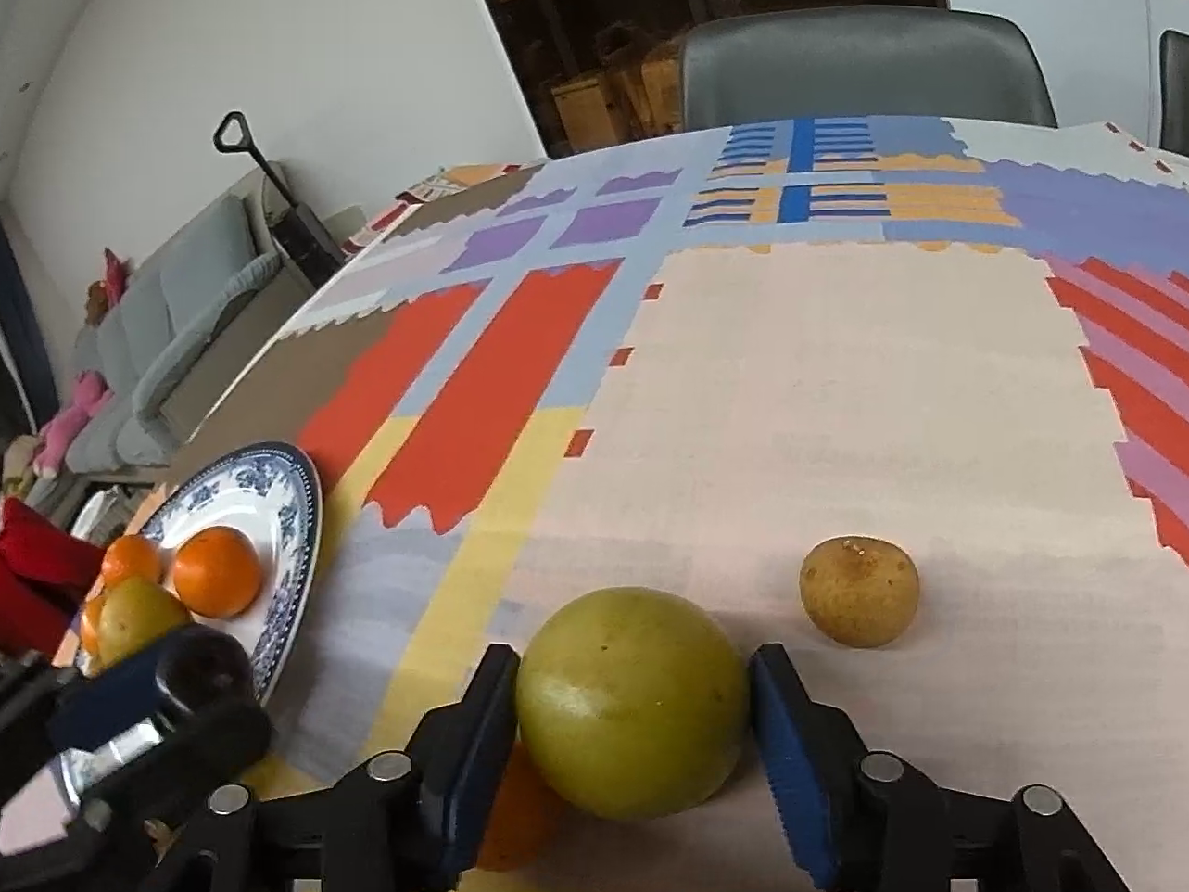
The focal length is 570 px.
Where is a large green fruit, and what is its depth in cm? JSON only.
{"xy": [633, 701], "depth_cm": 9.3}
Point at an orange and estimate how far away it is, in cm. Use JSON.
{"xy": [515, 821], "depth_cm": 9.9}
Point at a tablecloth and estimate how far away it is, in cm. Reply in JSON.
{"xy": [858, 386], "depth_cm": 18.1}
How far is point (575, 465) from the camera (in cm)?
19.3
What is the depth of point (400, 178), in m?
1.471
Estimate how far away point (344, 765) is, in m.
0.141
